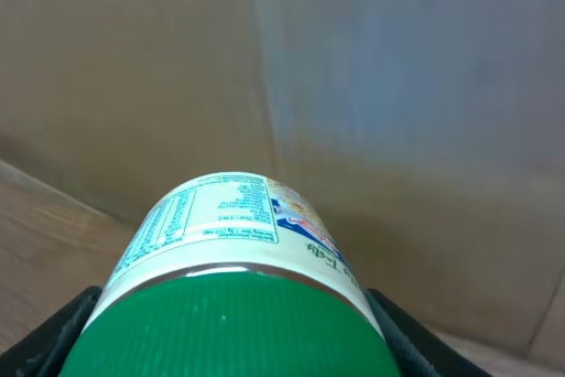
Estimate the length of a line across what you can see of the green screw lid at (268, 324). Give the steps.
Physical span ~ 5.2 cm
Endpoints: (90, 324), (369, 324)
Apparent span = 369 - 90 = 279 px
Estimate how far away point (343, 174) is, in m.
0.203
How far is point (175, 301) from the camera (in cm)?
6.1
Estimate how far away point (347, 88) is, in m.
0.170
